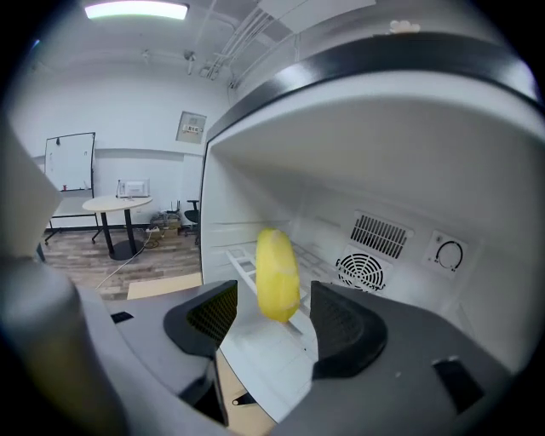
depth separation the spot at pixel (261, 157) to the spot at pixel (261, 322) (inches) = 7.1
the spot at pixel (320, 269)–the spot at pixel (159, 166) distance (inches) = 110.5
the spot at pixel (320, 269) depth estimate (inches) = 8.6
the spot at pixel (213, 203) observed depth (inches) = 6.8
the spot at pixel (364, 214) range from camera (inches) = 7.5
